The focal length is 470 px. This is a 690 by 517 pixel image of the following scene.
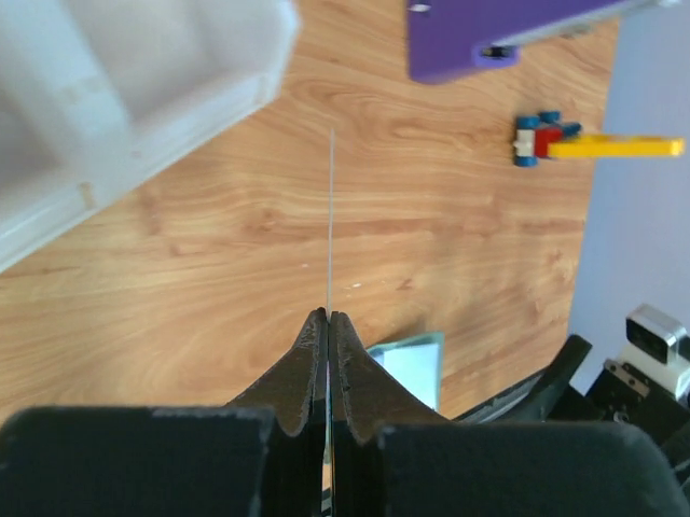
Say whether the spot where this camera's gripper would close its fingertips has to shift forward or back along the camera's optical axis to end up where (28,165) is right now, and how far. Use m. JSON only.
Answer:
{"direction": "forward", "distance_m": 0.087}

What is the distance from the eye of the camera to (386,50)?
16.20 inches

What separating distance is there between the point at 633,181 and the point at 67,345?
879 millimetres

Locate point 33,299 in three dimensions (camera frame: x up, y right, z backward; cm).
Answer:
(-2.3, -17.5, -25.5)

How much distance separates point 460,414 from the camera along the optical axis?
0.643 metres

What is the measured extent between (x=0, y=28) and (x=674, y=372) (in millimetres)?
526

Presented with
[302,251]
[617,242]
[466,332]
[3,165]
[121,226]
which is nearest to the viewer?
[3,165]

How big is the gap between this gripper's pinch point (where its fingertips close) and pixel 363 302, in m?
0.307

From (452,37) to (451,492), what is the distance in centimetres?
43.3

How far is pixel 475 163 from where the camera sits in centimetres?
54.9

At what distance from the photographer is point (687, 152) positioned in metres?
0.763

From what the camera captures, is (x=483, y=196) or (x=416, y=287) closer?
(x=416, y=287)

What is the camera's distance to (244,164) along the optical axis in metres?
0.333

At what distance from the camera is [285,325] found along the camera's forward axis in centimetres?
38.9

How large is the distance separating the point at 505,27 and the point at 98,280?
35.6cm

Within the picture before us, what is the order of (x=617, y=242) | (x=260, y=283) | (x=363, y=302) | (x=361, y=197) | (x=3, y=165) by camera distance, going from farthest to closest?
(x=617, y=242)
(x=363, y=302)
(x=361, y=197)
(x=260, y=283)
(x=3, y=165)

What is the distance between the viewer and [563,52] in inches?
25.69

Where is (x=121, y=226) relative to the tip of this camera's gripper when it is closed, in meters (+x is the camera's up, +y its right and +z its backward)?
(0.038, -0.132, -0.132)

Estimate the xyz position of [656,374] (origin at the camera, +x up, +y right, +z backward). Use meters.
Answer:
(-0.107, 0.287, -0.432)

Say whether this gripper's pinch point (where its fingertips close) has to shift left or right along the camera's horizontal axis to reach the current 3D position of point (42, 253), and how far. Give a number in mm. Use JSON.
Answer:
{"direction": "left", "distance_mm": 163}

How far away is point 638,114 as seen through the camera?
80.6 centimetres

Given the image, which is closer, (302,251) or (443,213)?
(302,251)

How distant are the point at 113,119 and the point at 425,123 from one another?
13.17 inches

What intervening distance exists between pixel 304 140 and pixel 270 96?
75 millimetres

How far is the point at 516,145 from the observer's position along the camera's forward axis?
0.592 m

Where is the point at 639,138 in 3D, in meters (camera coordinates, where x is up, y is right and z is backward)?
(0.136, 0.333, -0.532)

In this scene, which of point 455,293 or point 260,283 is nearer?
point 260,283
